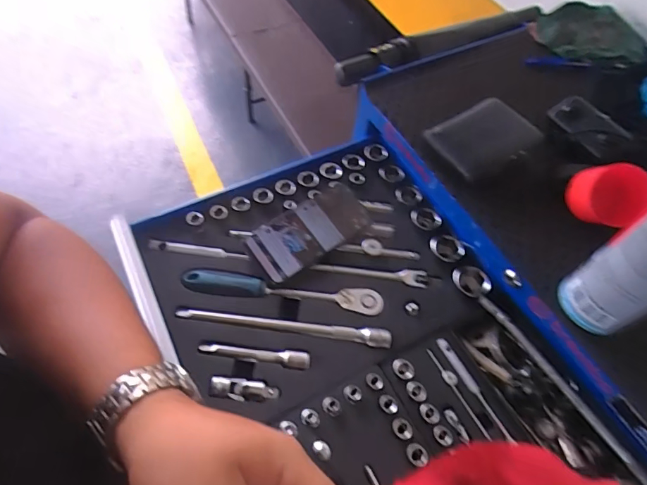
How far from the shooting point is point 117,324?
291 mm

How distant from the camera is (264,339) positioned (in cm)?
49.9

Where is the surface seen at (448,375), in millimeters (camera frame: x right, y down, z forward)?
(139, 149, 490)

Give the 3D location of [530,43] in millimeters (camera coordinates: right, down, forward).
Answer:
(322, -310, 672)

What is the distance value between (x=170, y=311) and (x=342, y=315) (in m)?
0.205

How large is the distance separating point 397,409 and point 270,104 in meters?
1.630

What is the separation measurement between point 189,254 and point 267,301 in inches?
4.82

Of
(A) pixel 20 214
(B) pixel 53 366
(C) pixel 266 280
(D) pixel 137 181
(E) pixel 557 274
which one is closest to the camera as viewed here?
(B) pixel 53 366

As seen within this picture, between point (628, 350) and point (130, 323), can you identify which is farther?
point (628, 350)

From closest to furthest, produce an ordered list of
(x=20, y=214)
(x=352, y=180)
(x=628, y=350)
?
(x=20, y=214) < (x=628, y=350) < (x=352, y=180)

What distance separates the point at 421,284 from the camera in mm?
545

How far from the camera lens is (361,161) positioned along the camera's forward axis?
62.2 centimetres

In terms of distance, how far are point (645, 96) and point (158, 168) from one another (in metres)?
1.709

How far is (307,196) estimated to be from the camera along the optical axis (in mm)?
599

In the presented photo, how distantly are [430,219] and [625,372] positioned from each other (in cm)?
26.7

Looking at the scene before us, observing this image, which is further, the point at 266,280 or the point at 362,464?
the point at 266,280

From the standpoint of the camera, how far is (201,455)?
0.216 metres

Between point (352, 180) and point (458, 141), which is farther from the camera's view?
point (352, 180)

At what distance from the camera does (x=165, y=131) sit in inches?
74.61

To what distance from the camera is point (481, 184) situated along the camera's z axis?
50.9 centimetres

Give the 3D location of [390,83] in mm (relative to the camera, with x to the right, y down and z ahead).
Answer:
(95, -227, 609)

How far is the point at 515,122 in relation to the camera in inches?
19.68

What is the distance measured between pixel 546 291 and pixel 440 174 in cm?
17.5
